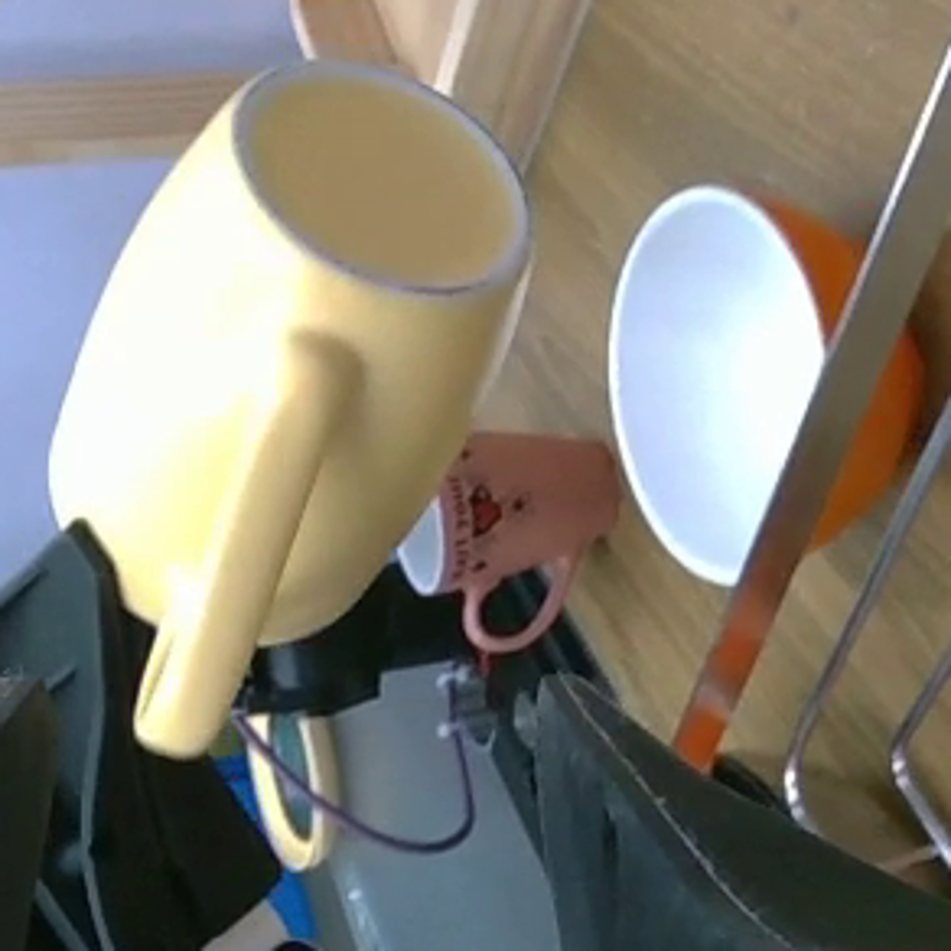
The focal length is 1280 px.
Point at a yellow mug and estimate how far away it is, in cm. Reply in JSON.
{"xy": [304, 324], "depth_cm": 21.4}
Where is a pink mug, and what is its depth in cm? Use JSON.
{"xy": [525, 503], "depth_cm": 54.7}
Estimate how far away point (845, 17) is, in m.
0.383
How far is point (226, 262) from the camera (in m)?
0.216
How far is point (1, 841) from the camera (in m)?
0.122
